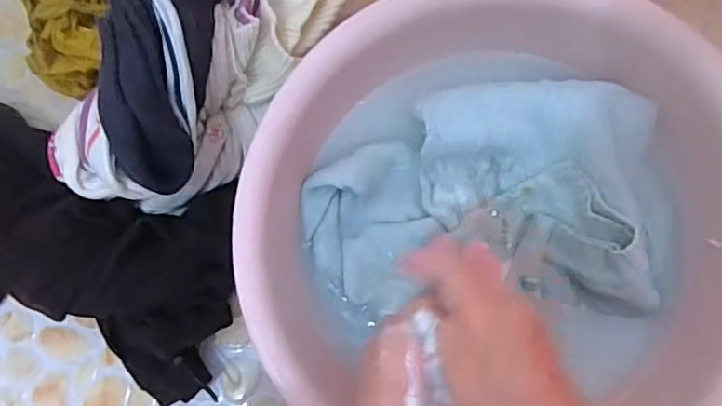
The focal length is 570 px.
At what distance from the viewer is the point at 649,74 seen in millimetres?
463

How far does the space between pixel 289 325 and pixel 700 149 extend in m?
0.348

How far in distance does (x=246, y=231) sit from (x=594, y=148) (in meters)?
0.284

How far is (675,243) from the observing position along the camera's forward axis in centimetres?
48.1

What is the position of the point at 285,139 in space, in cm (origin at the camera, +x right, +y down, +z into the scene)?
(-6.0, -4.9, 45.1)

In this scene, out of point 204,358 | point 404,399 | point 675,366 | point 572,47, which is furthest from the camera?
point 204,358

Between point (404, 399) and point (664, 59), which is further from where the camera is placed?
point (664, 59)

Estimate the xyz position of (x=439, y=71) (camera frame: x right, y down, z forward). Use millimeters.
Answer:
(68, -114, 514)

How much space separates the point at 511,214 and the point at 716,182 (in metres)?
0.154

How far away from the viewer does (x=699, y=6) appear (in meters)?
0.591

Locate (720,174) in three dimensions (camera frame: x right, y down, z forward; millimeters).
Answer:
(274, -20, 447)

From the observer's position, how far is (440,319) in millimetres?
331

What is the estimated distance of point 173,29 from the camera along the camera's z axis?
1.461 ft

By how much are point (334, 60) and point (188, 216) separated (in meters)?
0.208

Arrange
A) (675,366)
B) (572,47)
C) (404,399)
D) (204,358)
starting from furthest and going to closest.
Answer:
(204,358) > (572,47) > (675,366) > (404,399)

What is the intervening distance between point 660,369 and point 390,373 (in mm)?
252

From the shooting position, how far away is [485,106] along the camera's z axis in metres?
0.476

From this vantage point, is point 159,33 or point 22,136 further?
point 22,136

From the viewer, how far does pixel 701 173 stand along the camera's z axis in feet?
1.508

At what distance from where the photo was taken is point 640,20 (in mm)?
446

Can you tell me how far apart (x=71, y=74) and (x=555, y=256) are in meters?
0.481

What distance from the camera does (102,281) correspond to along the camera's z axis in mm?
508

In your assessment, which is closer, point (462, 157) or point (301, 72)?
point (301, 72)
